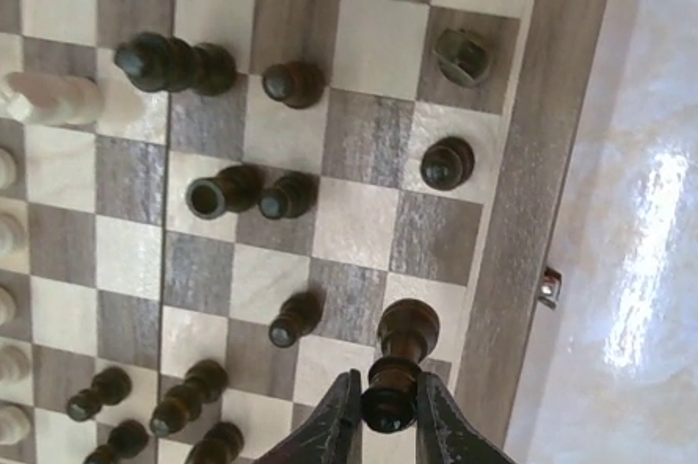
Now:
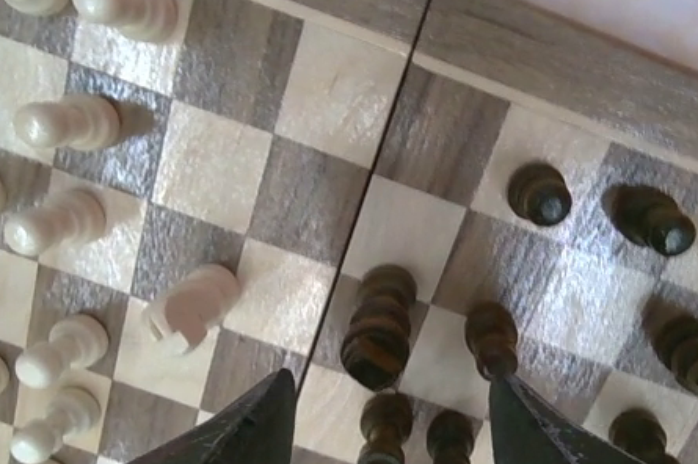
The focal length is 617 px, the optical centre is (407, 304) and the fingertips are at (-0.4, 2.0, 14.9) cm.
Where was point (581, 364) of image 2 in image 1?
[388, 104]
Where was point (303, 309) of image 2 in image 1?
[153, 102]
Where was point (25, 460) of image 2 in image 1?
out of view
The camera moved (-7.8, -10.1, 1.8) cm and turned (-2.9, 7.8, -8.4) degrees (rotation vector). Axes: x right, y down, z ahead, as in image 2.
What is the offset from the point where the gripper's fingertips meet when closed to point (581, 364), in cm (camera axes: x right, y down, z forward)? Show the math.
Same point in image 1: (388, 104)
Lens distortion: small
Without the rotation = (388, 104) rotated by (2.9, -7.8, 8.4) degrees = (335, 60)
Shift in y = 60 - 364 = -304 px
Pixels from centre = 60 - 304 = -244 px
Depth = (focal length × move down - pixels from centre × move ahead) / shift = (617 × (-10.1) - (-244) × 1.8) / (-304) = (-6231.7 - (-439.2)) / (-304) = -5792.5 / (-304) = 19.1 cm
Right of the camera = (x - centre x) × depth / focal length = (581 - 407) × 19.1 / 617 = 5.4 cm
Down from the camera = (y - centre y) × depth / focal length = (364 - 304) × 19.1 / 617 = 1.9 cm
Offset = (right, down, depth) - fingertips = (5.4, 1.9, 19.1) - (-0.4, 2.0, 14.9) = (5.8, -0.1, 4.2) cm
If I closed now, would that point be between the fingertips? no
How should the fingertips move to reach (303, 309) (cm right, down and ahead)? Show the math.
Same point in image 1: (153, 102)
Lens distortion: small
Without the rotation = (153, 102) rotated by (2.9, -7.8, 8.4) degrees = (81, 7)
Shift in y = 7 - 309 = -302 px
Pixels from centre = 7 - 304 = -297 px
Depth = (focal length × move down - pixels from centre × move ahead) / shift = (617 × (-10.1) - (-297) × 1.8) / (-302) = (-6231.7 - (-534.6)) / (-302) = -5697.1 / (-302) = 18.9 cm
Right of the camera = (x - centre x) × depth / focal length = (303 - 407) × 18.9 / 617 = -3.2 cm
Down from the camera = (y - centre y) × depth / focal length = (309 - 304) × 18.9 / 617 = 0.2 cm
Offset = (right, down, depth) - fingertips = (-3.2, 0.2, 18.9) - (-0.4, 2.0, 14.9) = (-2.8, -1.8, 4.0) cm
If I closed now, would that point be between the fingertips? no
